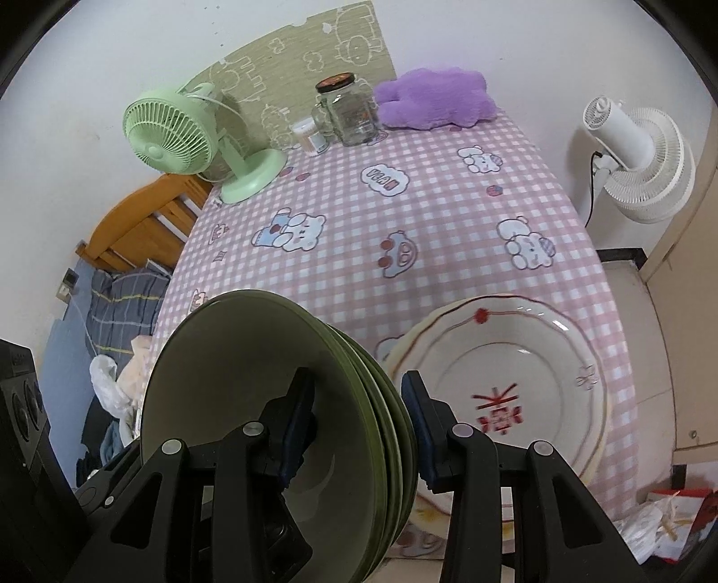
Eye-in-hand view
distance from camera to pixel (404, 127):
45.5 cm
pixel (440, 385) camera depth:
21.5 cm
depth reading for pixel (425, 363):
21.0 cm
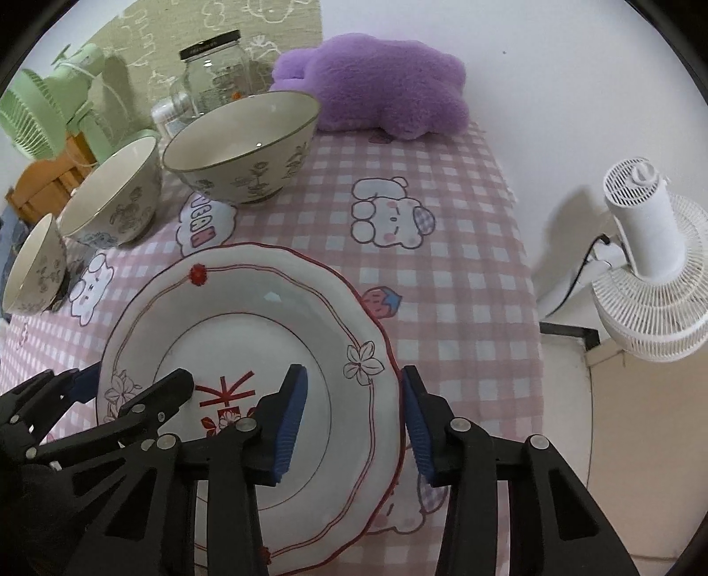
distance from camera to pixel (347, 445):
11.0 cm
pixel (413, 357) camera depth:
14.8 cm
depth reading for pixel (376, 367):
11.5 cm
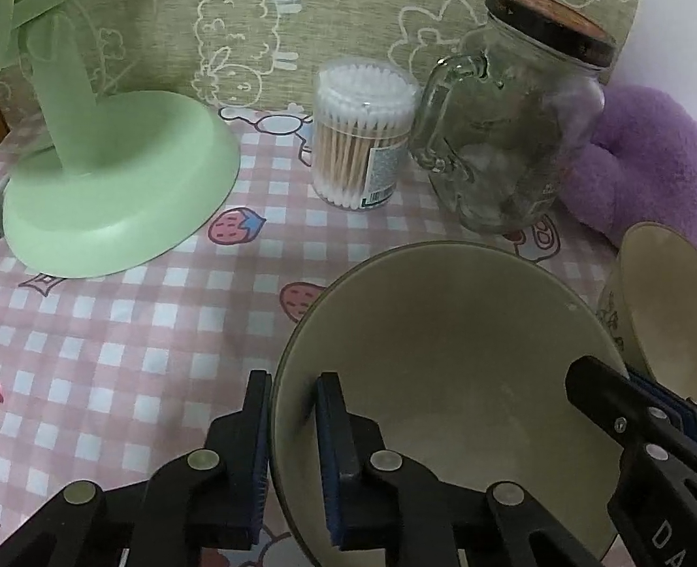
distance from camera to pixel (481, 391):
15.0 cm
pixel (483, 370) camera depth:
15.1 cm
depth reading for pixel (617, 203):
22.7 cm
